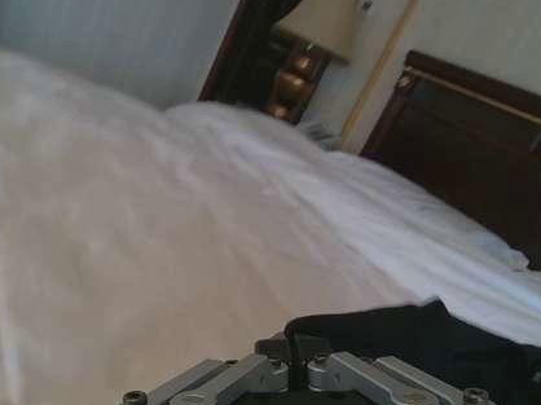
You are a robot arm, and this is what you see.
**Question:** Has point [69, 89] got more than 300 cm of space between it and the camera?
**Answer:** nope

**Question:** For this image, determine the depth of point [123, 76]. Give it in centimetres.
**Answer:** It's roughly 351.9 cm from the lens.

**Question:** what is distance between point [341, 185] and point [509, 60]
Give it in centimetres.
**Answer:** Roughly 119.0 cm in a straight line.

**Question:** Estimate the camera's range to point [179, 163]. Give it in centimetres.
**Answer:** It's about 107.2 cm away.

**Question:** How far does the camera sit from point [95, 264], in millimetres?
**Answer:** Somewhere near 559 mm.

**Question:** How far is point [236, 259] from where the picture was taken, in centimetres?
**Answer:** 76.2 cm from the camera.

